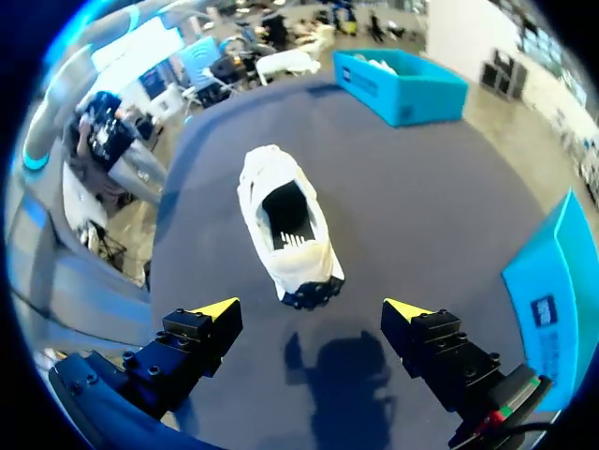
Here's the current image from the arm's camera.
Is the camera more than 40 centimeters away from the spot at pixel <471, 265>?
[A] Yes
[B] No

[B]

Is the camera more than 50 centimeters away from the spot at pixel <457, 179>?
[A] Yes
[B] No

[B]

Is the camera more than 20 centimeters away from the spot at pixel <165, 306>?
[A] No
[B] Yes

[B]

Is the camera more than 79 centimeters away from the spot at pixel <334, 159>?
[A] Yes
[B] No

[B]

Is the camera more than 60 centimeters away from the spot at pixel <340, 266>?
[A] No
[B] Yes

[A]

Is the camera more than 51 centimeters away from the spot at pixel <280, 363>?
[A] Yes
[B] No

[B]

